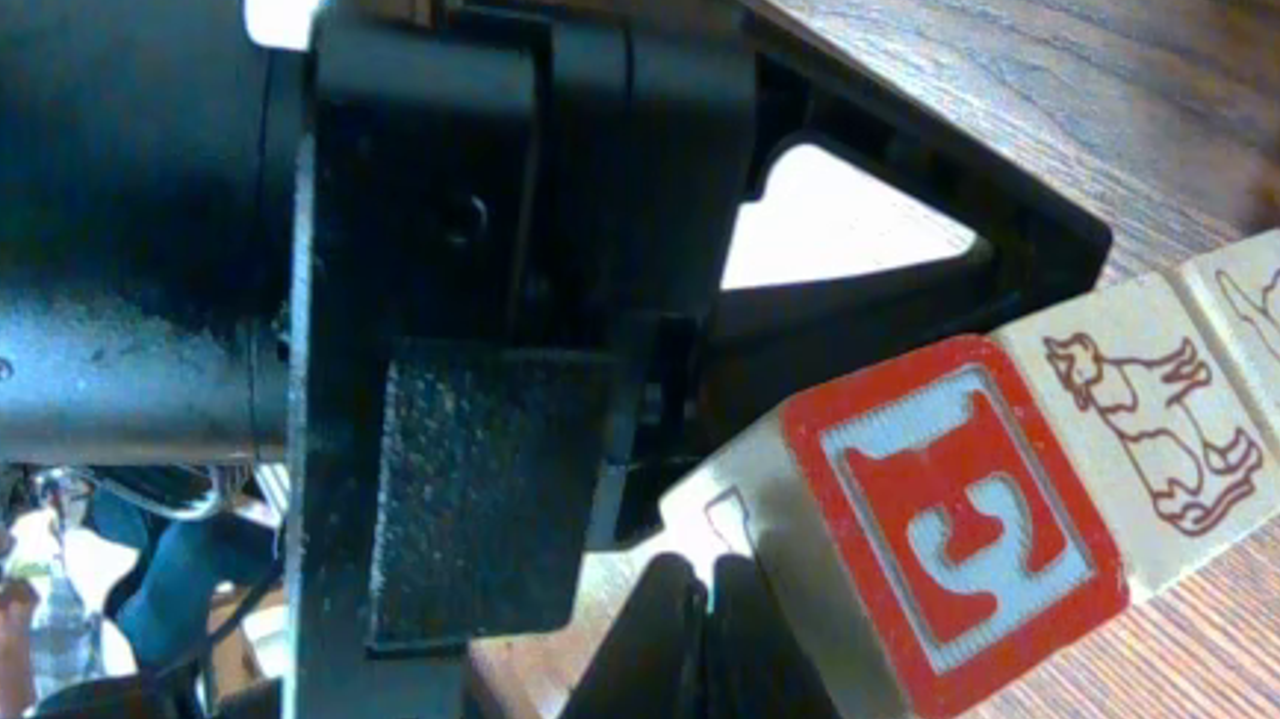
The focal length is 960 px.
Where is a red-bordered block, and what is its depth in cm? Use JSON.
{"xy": [980, 552], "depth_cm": 9.3}
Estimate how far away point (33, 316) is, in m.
0.08
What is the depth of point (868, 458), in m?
0.09
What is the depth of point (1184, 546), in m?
0.10
